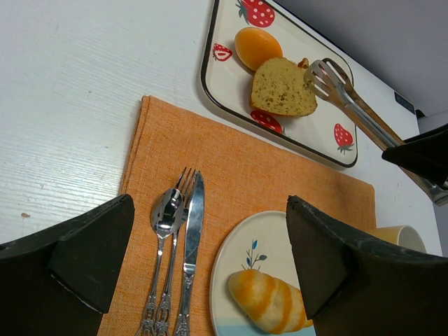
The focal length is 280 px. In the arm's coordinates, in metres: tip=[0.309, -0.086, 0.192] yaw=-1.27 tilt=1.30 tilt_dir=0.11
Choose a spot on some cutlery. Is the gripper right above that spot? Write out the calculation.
Cutlery: pixel (194, 218)
Spot straight below the gripper: (123, 235)
Error right in the picture ≈ 0.080 m
Error up in the picture ≈ 0.024 m
Picture right, in the arm's axes = (cos(yaw), sin(yaw)) = (cos(-1.27), sin(-1.27)) = (0.296, -0.955)
Picture up, in the arm's axes = (-sin(yaw), cos(yaw)) = (0.955, 0.296)
Move = error right * picture right + error up * picture up = 0.080 * (0.296, -0.955) + 0.024 * (0.955, 0.296) = (0.047, -0.069) m
Target = tip + move = (0.309, -0.086) + (0.047, -0.069) = (0.356, -0.155) m
Distance to move = sqrt(0.047^2 + (-0.069)^2) = 0.083 m
Lined up (within 0.02 m)? 0.083 >= 0.02, so no
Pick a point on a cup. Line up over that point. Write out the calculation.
Cup: pixel (403, 236)
Spot straight below the gripper: (123, 235)
Error right in the picture ≈ 0.381 m
Error up in the picture ≈ 0.015 m
Picture right, in the arm's axes = (cos(yaw), sin(yaw)) = (cos(-1.27), sin(-1.27)) = (0.296, -0.955)
Picture up, in the arm's axes = (-sin(yaw), cos(yaw)) = (0.955, 0.296)
Move = error right * picture right + error up * picture up = 0.381 * (0.296, -0.955) + 0.015 * (0.955, 0.296) = (0.127, -0.359) m
Target = tip + move = (0.309, -0.086) + (0.127, -0.359) = (0.436, -0.445) m
Distance to move = sqrt(0.127^2 + (-0.359)^2) = 0.381 m
Lined up to begin with (within 0.02 m)? 0.381 >= 0.02, so no
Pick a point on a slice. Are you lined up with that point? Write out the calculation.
Slice: pixel (281, 91)
Spot straight below the gripper: (123, 235)
Error right in the picture ≈ 0.195 m
Error up in the picture ≈ 0.224 m
Picture right, in the arm's axes = (cos(yaw), sin(yaw)) = (cos(-1.27), sin(-1.27)) = (0.296, -0.955)
Picture up, in the arm's axes = (-sin(yaw), cos(yaw)) = (0.955, 0.296)
Move = error right * picture right + error up * picture up = 0.195 * (0.296, -0.955) + 0.224 * (0.955, 0.296) = (0.272, -0.120) m
Target = tip + move = (0.309, -0.086) + (0.272, -0.120) = (0.581, -0.206) m
Distance to move = sqrt(0.272^2 + (-0.120)^2) = 0.297 m
Lined up (within 0.02 m)? 0.297 >= 0.02, so no
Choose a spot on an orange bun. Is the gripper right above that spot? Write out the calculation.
Orange bun: pixel (255, 45)
Spot straight below the gripper: (123, 235)
Error right in the picture ≈ 0.148 m
Error up in the picture ≈ 0.288 m
Picture right, in the arm's axes = (cos(yaw), sin(yaw)) = (cos(-1.27), sin(-1.27)) = (0.296, -0.955)
Picture up, in the arm's axes = (-sin(yaw), cos(yaw)) = (0.955, 0.296)
Move = error right * picture right + error up * picture up = 0.148 * (0.296, -0.955) + 0.288 * (0.955, 0.296) = (0.319, -0.056) m
Target = tip + move = (0.309, -0.086) + (0.319, -0.056) = (0.628, -0.142) m
Distance to move = sqrt(0.319^2 + (-0.056)^2) = 0.324 m
Lined up (within 0.02 m)? 0.324 >= 0.02, so no
